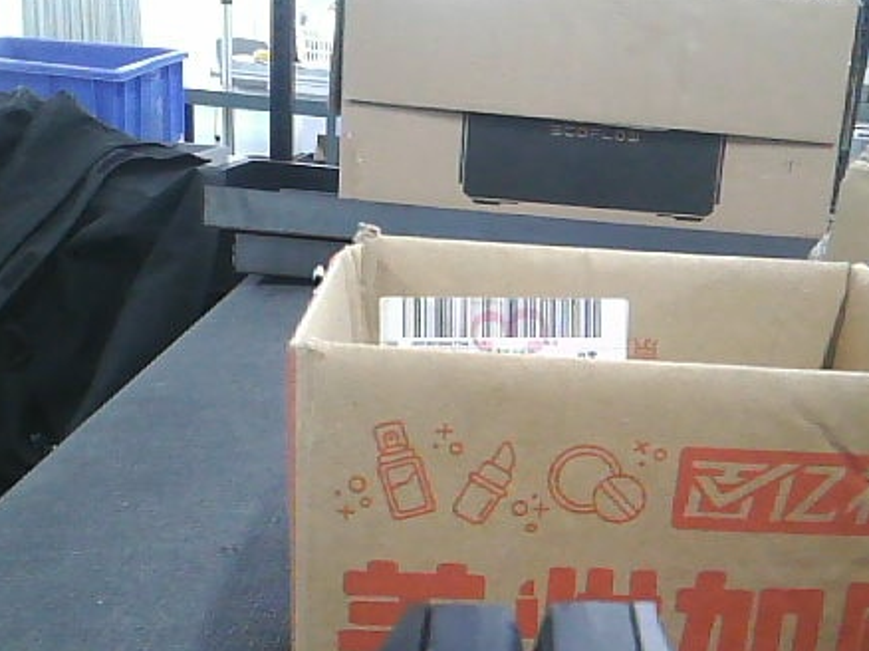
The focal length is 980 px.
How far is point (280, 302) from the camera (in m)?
0.872
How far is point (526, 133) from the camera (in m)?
0.877
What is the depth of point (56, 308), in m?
0.989
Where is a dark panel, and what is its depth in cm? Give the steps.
Location: (592, 167)
Opposite edges: (463, 156), (720, 178)
Span in pixels = sqrt((720 - 463)^2 + (178 - 156)^2) = 258 px
Physical span: about 23.4 cm
Depth = focal length * physical span / span in pixels = 980 * 23.4 / 258 = 88.9 cm
